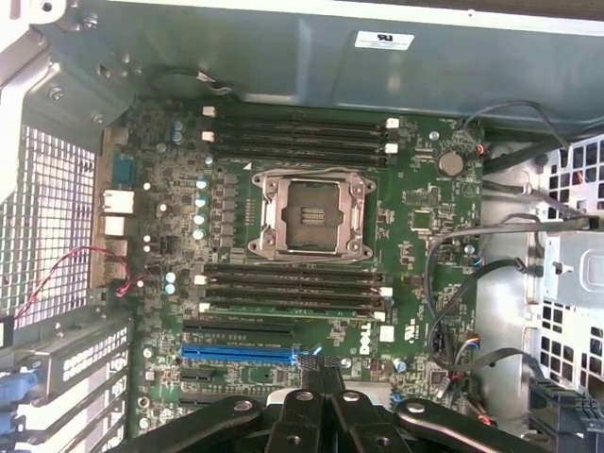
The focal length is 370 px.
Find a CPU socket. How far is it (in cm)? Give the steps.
Pixel: (313, 209)
Edges: (262, 214), (362, 217)
Size in pixels = sqrt((362 - 262)^2 + (217 - 214)^2) = 100 px
Physical size ≈ 8.3 cm
Depth = focal length * physical size / size in pixels = 370 * 8.3 / 100 = 30.7 cm
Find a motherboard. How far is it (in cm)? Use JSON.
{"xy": [281, 226], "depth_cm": 30.6}
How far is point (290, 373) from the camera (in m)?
0.313
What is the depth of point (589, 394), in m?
0.269
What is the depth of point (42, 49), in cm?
17.7
